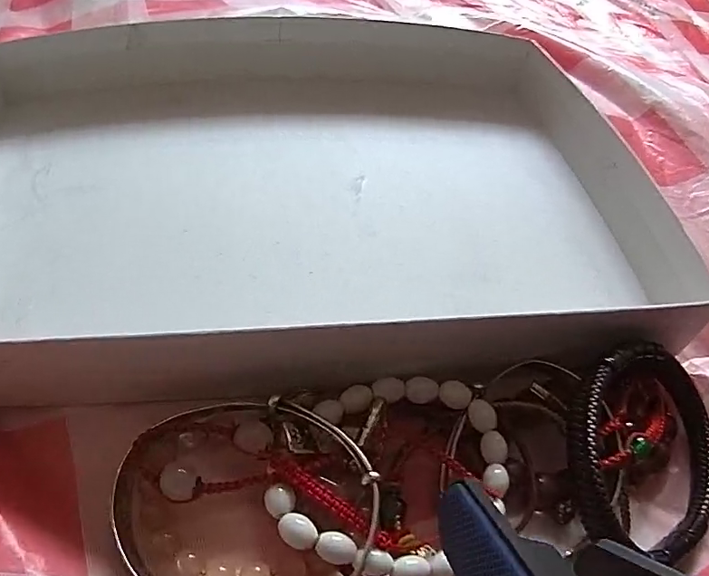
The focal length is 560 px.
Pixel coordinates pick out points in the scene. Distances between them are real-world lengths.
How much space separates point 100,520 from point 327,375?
7.3cm

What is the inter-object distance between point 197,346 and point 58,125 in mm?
164

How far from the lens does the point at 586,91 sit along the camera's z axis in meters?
0.318

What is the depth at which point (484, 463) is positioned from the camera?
0.504 ft

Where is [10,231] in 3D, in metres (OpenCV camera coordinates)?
(-0.129, -0.024, 0.183)

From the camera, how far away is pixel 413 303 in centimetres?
19.3

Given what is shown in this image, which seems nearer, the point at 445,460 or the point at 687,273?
the point at 445,460

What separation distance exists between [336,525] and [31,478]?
84 millimetres

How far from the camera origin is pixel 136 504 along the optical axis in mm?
129

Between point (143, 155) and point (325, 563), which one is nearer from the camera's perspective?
point (325, 563)

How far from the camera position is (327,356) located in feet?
0.482

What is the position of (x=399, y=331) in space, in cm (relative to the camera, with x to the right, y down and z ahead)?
(1.2, 1.1, 14.5)

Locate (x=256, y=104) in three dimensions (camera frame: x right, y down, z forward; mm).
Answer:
(-43, -88, 254)

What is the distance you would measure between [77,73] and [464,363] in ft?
0.728

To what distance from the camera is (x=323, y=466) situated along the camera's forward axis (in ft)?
0.456

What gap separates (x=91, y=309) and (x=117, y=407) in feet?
0.129

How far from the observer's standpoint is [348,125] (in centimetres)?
25.5

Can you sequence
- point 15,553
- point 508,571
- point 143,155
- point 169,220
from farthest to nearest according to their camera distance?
point 143,155
point 169,220
point 15,553
point 508,571

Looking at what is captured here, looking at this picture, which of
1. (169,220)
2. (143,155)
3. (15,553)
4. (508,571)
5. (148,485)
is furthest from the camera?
(143,155)

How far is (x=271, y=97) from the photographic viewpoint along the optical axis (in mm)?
259

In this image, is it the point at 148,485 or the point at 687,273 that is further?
the point at 687,273

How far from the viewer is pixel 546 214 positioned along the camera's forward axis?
241 mm

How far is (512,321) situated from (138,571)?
4.66 inches
